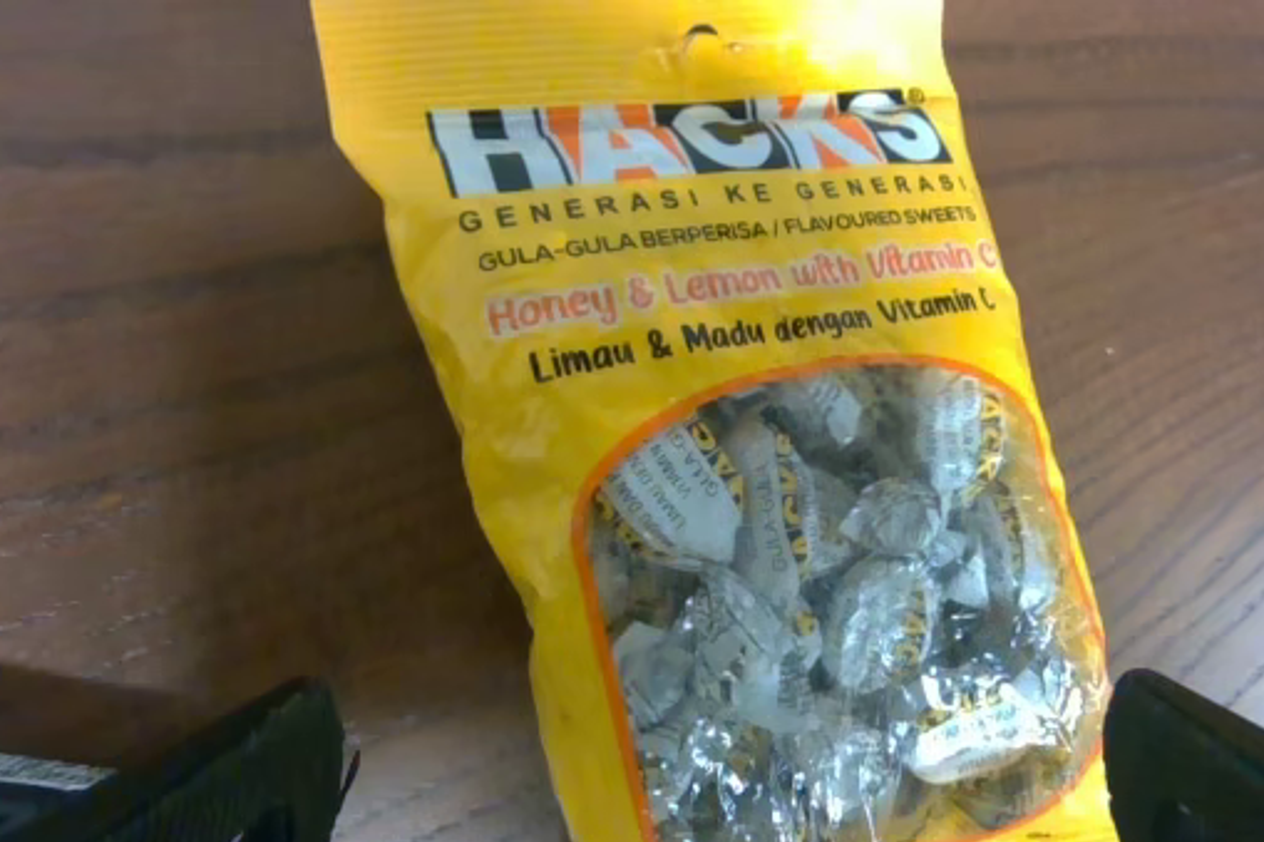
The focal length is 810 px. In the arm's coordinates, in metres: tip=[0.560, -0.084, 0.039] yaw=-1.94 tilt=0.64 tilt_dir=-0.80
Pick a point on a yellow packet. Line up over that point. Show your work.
Yellow packet: at (671, 172)
Where the gripper would land: (674, 714)
Gap right in the image ≈ 0.000 m
Gap up in the image ≈ 0.081 m
Image right, in the arm's axes = (cos(yaw), sin(yaw)) = (cos(-1.94), sin(-1.94)) = (-0.361, -0.933)
Image up, in the arm's axes = (-sin(yaw), cos(yaw)) = (0.933, -0.361)
Move = gap right · image right + gap up · image up = 0.000 · (-0.361, -0.933) + 0.081 · (0.933, -0.361) = (0.076, -0.029) m
New position = tip + move = (0.560, -0.084) + (0.076, -0.029) = (0.636, -0.113) m
Distance to move = √(0.076² + (-0.029)²) = 0.081 m
Lined up before moving (within 0.02 m)? 0.081 ≥ 0.02, so no
